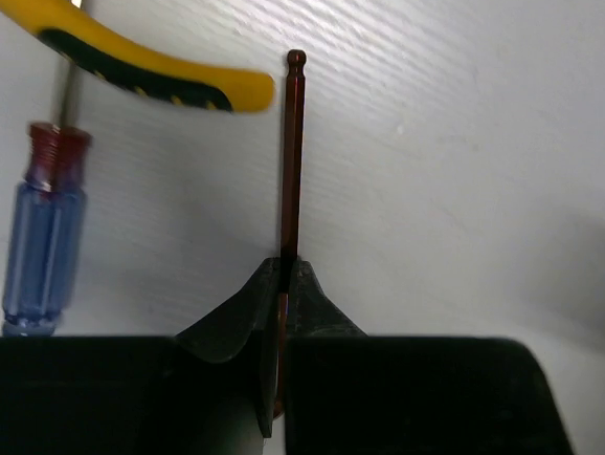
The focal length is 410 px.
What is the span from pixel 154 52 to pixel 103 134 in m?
0.04

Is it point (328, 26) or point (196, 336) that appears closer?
point (196, 336)

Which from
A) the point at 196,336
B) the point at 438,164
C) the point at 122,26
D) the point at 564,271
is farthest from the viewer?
the point at 564,271

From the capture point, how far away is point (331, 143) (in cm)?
13.8

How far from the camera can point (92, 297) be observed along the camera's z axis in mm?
145

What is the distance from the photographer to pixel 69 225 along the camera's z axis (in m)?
0.13

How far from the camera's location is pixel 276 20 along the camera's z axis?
0.402 feet

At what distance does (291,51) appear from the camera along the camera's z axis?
12.4 cm

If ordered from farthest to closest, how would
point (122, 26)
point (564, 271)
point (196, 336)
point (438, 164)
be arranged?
point (564, 271) → point (438, 164) → point (122, 26) → point (196, 336)

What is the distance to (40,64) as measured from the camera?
0.12 metres

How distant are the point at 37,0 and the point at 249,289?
0.09 metres

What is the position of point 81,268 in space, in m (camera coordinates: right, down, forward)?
(-0.077, 0.014, 0.141)

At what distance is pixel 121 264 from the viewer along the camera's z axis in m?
0.14

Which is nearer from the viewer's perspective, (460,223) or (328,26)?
(328,26)

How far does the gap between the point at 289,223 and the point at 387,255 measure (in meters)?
0.04

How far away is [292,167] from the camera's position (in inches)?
5.35

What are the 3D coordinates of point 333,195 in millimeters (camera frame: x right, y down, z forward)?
(11, -11, 144)

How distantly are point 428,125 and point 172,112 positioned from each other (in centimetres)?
8.5

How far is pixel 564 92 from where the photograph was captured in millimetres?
143

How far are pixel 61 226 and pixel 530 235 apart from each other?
169mm

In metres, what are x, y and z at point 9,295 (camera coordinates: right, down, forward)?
(-0.093, 0.021, 0.129)

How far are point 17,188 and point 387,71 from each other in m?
0.12
